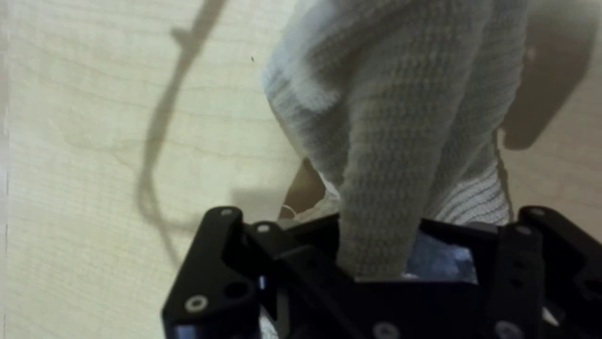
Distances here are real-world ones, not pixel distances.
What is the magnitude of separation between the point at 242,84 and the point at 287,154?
46 mm

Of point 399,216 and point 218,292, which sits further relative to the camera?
point 399,216

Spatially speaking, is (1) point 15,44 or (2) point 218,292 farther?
(1) point 15,44

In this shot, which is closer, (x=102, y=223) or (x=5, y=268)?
(x=102, y=223)

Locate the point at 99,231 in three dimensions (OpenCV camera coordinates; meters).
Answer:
(-0.137, 0.041, 0.231)

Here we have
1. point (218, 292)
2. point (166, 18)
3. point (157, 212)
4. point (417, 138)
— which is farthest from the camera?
point (157, 212)

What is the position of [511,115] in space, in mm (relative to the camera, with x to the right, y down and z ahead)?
(106, -28, 175)

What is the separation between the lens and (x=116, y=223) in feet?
0.747

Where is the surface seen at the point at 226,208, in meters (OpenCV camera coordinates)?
(-0.028, 0.014, 0.128)

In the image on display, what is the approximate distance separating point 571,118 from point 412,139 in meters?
0.115

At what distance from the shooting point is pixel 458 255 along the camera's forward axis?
4.64 inches

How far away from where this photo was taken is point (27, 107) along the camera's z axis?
0.704ft

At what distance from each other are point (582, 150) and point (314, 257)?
164 millimetres

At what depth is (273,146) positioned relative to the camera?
19.7 cm

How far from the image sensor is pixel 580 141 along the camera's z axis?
0.174 meters

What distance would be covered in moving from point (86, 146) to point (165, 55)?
0.261 ft

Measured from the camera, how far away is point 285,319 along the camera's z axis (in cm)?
9.7

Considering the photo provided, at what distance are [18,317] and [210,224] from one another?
0.254 m

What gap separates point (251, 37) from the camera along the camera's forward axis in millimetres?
183

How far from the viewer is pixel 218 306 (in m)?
0.081

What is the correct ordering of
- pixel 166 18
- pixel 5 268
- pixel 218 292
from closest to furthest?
pixel 218 292
pixel 166 18
pixel 5 268

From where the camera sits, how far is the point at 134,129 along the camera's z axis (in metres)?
0.208

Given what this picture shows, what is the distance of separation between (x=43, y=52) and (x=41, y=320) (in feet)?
0.643
